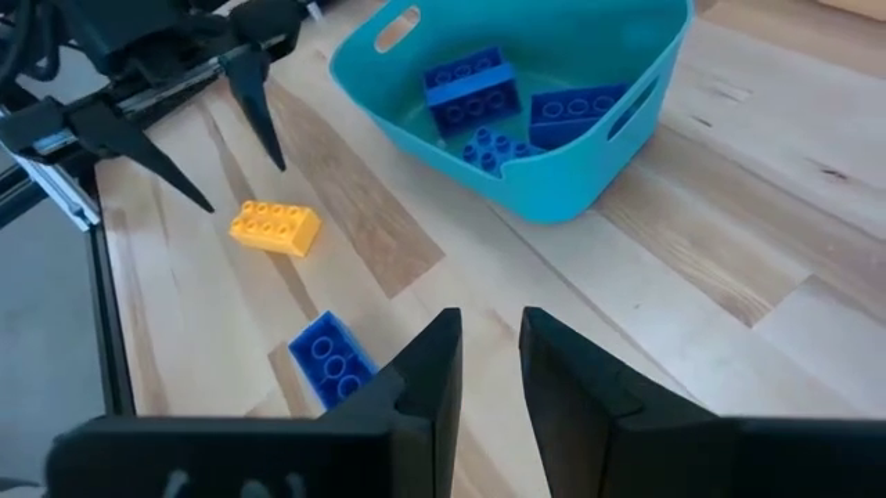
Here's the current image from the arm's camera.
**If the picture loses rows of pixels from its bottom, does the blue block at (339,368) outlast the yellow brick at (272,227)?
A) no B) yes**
A)

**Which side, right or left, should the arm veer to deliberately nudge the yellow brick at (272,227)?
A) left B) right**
A)

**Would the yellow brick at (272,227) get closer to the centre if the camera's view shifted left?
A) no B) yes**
B)

